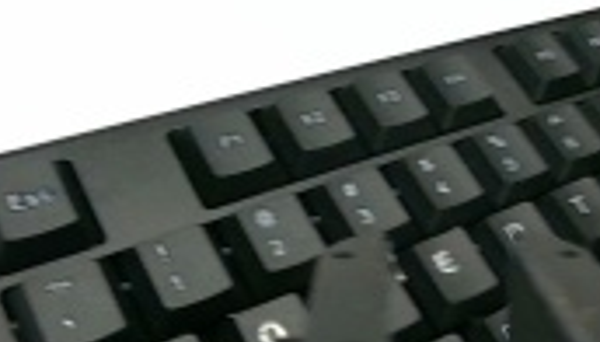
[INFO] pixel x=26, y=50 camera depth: 18 cm
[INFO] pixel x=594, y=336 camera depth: 7 cm
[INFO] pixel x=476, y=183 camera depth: 15 cm
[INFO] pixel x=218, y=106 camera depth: 16 cm
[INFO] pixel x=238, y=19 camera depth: 20 cm
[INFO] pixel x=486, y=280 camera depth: 14 cm
